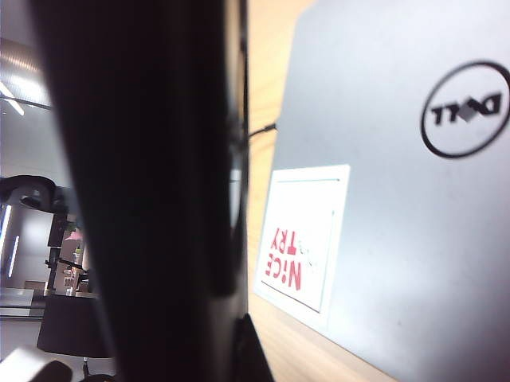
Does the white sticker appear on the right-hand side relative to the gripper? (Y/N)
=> Y.
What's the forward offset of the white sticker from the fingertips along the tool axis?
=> 4.6 inches along the approach axis.
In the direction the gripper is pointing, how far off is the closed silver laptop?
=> 2.4 inches from the fingertips.
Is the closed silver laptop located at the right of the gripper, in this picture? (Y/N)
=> Y.
